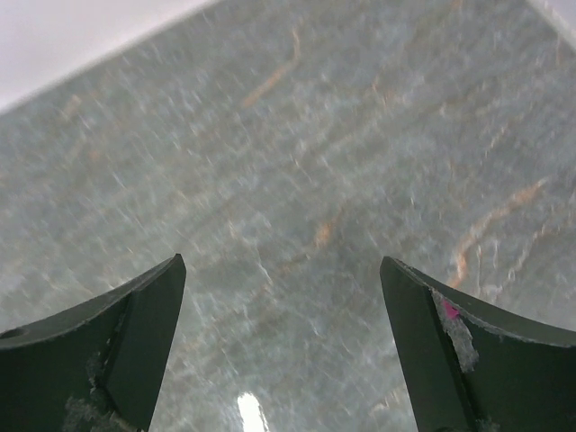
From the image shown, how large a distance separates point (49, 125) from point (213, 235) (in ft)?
0.918

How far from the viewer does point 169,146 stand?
0.379 meters

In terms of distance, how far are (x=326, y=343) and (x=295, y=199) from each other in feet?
0.419

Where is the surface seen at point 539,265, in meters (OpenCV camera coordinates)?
(0.191, 0.037, 0.263)

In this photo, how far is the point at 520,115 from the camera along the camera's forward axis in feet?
0.987

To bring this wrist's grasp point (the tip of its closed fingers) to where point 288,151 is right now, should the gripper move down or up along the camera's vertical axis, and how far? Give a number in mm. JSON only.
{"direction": "up", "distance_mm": 84}

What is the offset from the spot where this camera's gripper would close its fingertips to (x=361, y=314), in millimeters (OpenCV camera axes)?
(62, 58, 133)

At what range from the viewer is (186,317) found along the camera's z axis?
315mm

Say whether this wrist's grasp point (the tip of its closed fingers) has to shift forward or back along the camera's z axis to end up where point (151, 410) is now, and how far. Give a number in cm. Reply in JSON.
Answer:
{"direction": "back", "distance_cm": 3.5}

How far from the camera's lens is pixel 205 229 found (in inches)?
13.29

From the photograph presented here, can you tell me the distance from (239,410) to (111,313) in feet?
0.761

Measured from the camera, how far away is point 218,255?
32.7 centimetres

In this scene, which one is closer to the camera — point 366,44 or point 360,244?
point 360,244

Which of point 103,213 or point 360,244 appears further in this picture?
point 103,213

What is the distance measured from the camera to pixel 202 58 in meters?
0.408

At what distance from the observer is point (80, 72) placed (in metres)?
0.450

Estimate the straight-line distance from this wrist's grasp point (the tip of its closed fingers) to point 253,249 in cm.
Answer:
17.4

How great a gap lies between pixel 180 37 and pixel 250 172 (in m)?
0.216

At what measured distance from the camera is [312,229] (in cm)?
31.3

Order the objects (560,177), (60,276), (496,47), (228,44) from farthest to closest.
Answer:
(228,44), (60,276), (496,47), (560,177)

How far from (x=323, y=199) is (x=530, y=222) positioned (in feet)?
0.544

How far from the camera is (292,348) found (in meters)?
0.286

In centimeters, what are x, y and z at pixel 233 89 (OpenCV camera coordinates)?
(-5.8, -13.9, 38.2)

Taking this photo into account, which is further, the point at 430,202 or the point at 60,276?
the point at 60,276

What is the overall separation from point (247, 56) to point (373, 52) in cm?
13.7

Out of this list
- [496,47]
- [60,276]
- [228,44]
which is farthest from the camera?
[228,44]

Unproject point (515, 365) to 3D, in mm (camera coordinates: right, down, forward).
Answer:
(42, 27, 64)
